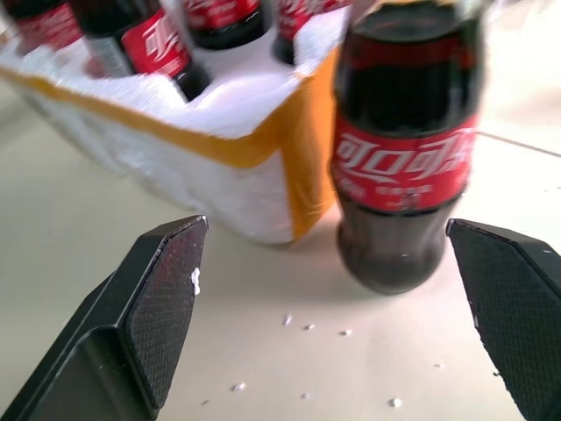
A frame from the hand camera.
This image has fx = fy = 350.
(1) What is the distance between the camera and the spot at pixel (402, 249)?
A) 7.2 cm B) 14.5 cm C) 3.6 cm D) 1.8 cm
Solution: B
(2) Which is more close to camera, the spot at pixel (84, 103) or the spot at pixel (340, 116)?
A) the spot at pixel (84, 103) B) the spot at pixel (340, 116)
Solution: B
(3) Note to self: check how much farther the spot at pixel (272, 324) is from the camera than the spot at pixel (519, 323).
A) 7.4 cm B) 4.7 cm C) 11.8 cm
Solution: C
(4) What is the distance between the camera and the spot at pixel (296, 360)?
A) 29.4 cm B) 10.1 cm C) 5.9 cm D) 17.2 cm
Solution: D
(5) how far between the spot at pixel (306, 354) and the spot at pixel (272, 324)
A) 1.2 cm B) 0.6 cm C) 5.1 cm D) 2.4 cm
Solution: D
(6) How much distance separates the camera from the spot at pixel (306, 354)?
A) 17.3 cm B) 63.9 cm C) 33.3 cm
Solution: A
